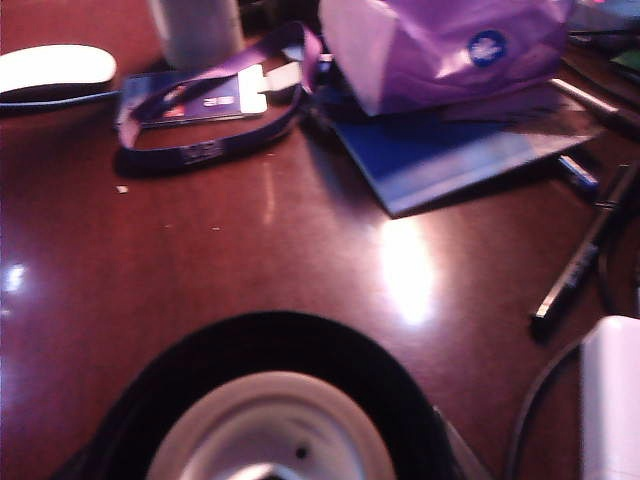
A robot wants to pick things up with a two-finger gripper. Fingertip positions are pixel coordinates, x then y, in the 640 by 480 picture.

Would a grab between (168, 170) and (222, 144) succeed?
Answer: No

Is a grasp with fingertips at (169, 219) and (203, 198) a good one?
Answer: No

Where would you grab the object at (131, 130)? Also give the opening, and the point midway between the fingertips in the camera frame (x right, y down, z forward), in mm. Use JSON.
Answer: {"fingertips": [[259, 121], [282, 139]], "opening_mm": 25, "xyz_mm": [-37, -72, 304]}

